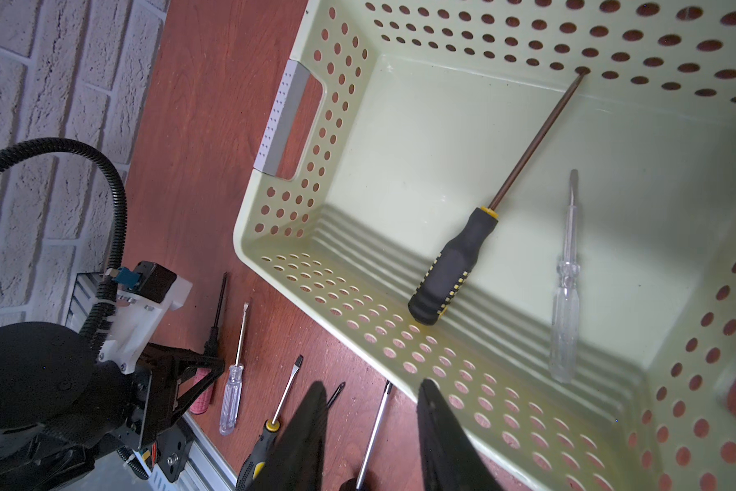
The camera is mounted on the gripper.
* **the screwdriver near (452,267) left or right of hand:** Right.
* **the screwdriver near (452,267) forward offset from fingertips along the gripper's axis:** 10.7 centimetres.
